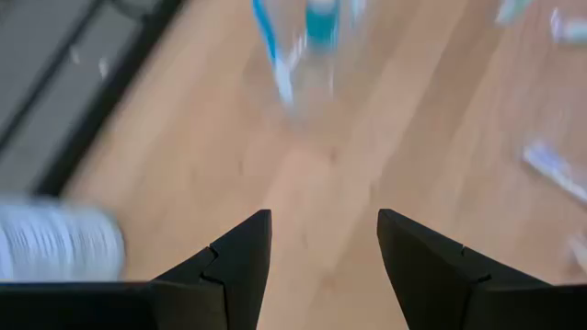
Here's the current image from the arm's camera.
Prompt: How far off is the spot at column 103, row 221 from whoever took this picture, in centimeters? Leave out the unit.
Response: 30

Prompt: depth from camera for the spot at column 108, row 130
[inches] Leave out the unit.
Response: 13

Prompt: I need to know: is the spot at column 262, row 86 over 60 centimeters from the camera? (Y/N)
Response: N

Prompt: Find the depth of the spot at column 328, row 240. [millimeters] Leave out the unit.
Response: 292

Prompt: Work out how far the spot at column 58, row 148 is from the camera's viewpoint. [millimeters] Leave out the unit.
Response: 323

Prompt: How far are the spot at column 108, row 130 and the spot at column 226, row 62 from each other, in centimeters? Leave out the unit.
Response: 16

